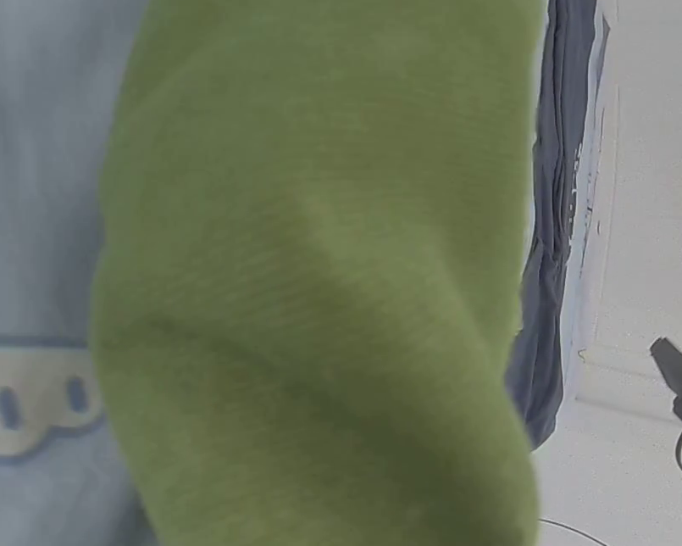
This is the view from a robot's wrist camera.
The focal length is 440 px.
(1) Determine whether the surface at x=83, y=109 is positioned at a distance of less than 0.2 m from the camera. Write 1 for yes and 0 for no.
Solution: 1
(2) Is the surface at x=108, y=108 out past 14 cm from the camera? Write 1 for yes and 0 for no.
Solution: 0
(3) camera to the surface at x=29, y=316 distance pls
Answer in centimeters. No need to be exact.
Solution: 10 cm
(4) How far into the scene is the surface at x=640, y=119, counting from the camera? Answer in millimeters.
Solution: 701 mm
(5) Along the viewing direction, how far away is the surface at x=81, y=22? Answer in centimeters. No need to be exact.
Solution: 9 cm
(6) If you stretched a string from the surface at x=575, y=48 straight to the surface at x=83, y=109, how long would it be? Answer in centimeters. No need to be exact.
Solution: 59 cm
